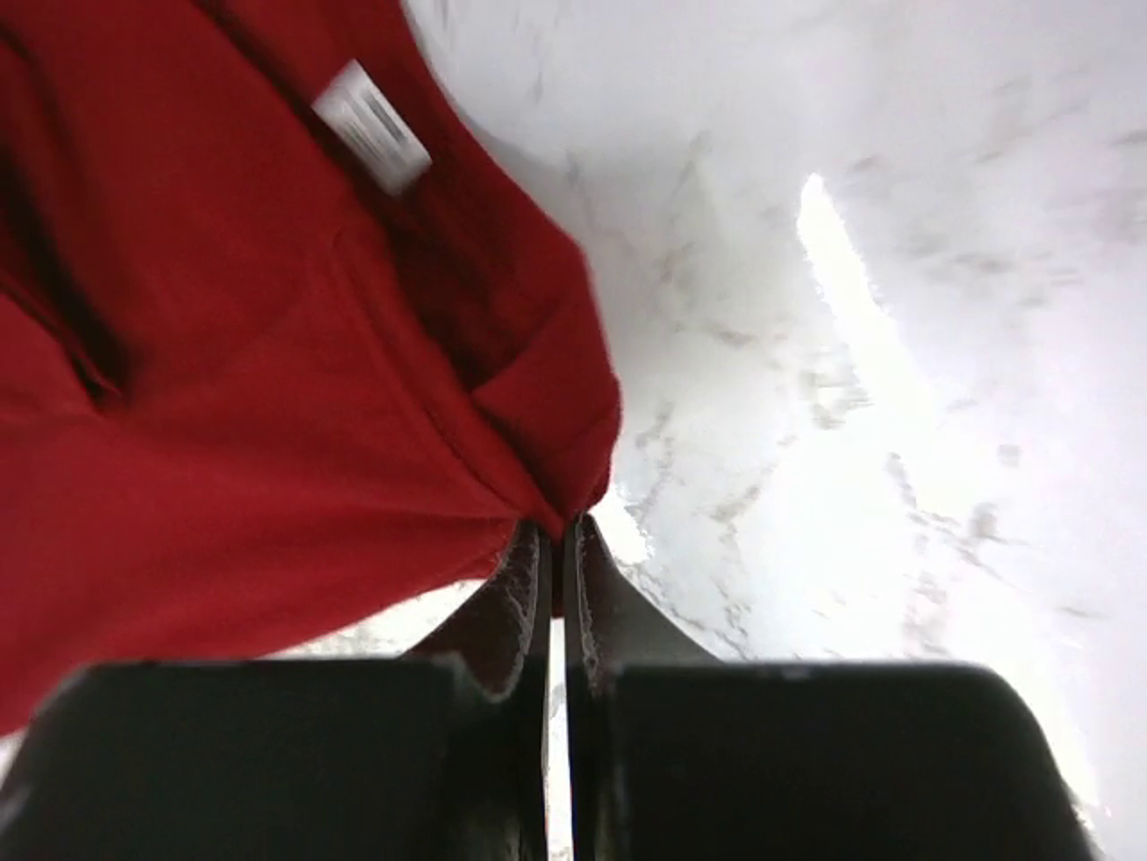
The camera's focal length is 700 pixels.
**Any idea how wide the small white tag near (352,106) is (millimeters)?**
About 15 millimeters

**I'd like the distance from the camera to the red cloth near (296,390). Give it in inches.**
About 7.7 inches

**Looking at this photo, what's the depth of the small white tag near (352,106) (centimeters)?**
About 17.0 centimeters

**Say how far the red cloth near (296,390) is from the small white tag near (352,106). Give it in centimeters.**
About 7.6 centimeters

